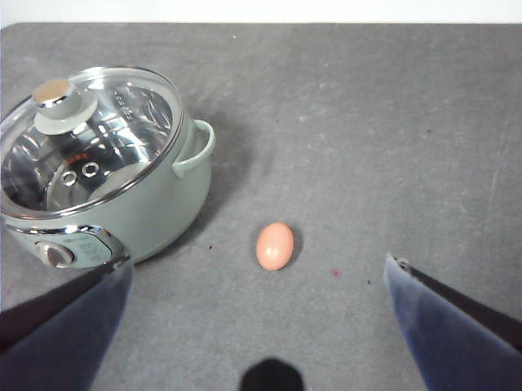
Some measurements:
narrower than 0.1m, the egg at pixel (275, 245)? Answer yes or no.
Yes

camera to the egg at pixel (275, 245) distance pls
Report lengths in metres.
0.410

